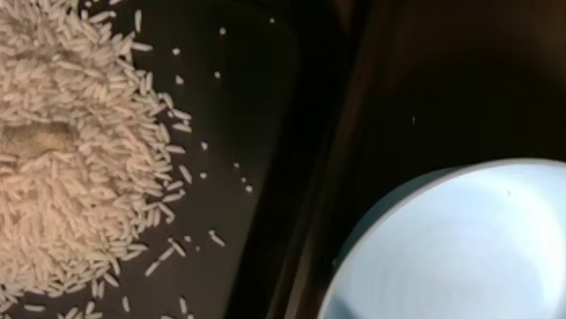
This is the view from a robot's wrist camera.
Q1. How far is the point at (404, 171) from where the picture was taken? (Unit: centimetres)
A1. The depth is 19.2 cm.

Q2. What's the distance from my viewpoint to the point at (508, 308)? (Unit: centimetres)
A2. Maybe 20.1 cm.

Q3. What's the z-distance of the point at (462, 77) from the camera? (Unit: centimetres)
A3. The depth is 18.7 cm.

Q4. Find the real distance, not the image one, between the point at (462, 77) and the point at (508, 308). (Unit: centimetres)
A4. Around 9.3 cm, point to point.

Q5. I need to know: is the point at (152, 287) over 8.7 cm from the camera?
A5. yep

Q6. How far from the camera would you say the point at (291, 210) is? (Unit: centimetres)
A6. I'd estimate 19.2 cm.

